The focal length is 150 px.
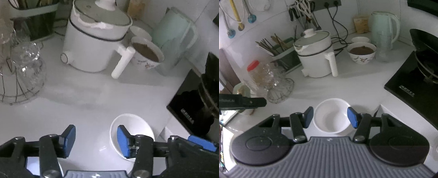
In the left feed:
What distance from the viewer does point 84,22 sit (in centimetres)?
34.5

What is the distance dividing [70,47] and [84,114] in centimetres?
19.0

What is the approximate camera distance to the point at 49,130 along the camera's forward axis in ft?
1.030

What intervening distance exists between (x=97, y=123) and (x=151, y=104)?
211 millimetres

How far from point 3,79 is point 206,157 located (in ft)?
1.406

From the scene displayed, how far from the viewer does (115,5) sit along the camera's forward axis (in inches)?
15.59

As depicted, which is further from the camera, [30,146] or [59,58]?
[59,58]

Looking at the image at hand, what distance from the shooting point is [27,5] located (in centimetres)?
34.2

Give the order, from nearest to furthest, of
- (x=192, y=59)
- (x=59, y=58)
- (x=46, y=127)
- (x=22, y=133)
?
(x=22, y=133)
(x=46, y=127)
(x=59, y=58)
(x=192, y=59)

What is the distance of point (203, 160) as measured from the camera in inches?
2.55

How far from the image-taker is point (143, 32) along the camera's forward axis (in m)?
0.679

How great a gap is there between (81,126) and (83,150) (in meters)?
0.058

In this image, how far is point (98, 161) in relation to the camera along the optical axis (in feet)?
1.031

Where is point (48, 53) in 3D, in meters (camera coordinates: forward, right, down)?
(0.457, -0.192, -0.114)

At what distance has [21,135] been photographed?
0.279 meters

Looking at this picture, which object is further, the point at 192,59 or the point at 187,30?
the point at 192,59

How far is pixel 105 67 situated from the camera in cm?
48.9

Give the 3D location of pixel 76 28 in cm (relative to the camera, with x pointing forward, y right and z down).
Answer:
(36.6, -8.0, -15.4)

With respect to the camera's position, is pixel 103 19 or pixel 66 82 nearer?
pixel 103 19

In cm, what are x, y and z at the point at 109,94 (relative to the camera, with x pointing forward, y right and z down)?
(44.8, 0.0, 1.6)

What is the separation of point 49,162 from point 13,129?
28.1cm

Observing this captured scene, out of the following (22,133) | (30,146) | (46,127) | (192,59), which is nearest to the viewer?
(30,146)

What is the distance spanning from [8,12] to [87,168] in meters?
0.441
